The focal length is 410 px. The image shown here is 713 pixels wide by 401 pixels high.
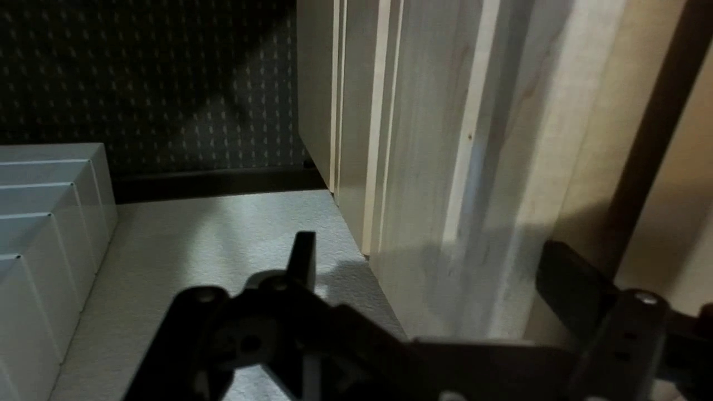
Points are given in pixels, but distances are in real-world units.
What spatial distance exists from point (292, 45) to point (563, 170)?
0.67 metres

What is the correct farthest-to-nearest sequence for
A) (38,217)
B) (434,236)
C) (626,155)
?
(38,217) → (434,236) → (626,155)

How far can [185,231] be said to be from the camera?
2.056 ft

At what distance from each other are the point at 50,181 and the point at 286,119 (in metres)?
0.41

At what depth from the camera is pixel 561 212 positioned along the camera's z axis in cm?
15.7

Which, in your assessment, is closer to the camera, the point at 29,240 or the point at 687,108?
the point at 687,108

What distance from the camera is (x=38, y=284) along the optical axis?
1.202 ft

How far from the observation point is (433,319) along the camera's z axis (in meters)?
0.26

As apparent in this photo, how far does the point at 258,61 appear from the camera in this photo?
734mm

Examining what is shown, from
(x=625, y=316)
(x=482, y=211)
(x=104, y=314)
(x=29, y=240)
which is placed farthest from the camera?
(x=104, y=314)

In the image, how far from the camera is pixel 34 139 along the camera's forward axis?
2.331 ft

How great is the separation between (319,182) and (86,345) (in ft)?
1.55

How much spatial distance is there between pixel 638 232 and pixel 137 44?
75.8cm

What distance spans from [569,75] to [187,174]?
0.75 metres

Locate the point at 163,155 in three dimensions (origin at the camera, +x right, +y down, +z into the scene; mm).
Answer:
(-363, -88, 768)

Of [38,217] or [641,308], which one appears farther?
[38,217]

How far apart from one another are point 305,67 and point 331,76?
0.17 metres

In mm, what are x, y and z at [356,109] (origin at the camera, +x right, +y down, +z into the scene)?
(0, -83, 364)

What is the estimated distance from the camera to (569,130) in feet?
0.48

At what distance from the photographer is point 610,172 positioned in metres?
0.15

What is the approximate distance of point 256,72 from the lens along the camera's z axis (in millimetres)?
742

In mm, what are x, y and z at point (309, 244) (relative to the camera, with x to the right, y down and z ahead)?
(-16, 15, 141)

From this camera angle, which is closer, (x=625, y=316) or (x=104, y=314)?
(x=625, y=316)
